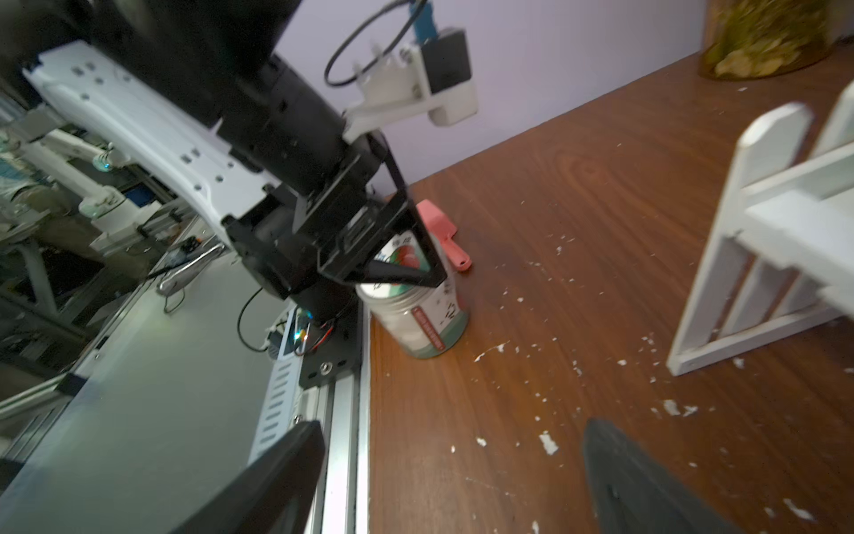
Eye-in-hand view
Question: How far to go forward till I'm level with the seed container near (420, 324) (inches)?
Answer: 6.4

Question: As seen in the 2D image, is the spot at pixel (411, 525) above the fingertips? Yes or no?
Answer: no

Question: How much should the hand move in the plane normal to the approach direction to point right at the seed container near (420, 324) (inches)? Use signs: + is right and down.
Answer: [-1.0, 3.0]

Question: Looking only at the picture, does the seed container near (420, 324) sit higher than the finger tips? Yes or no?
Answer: yes

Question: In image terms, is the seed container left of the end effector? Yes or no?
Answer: yes

